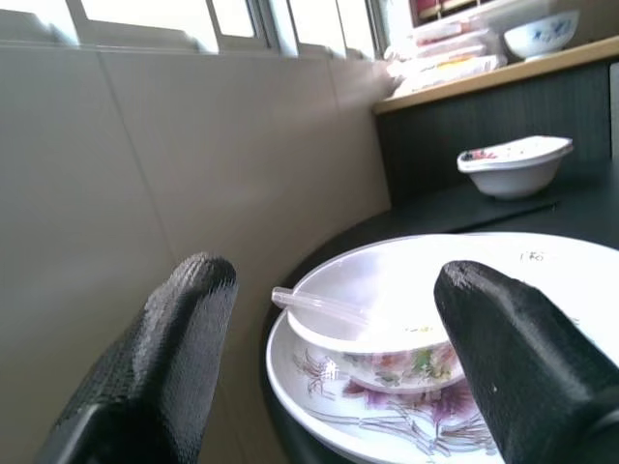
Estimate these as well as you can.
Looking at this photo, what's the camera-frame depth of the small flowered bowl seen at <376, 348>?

17.2 centimetres

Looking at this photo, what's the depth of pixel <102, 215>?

28.8 centimetres

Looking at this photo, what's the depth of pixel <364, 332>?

26.3 centimetres

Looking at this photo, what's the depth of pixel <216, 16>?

48.2 centimetres

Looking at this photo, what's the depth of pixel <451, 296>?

9.3 centimetres

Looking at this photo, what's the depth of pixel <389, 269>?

29.8 centimetres

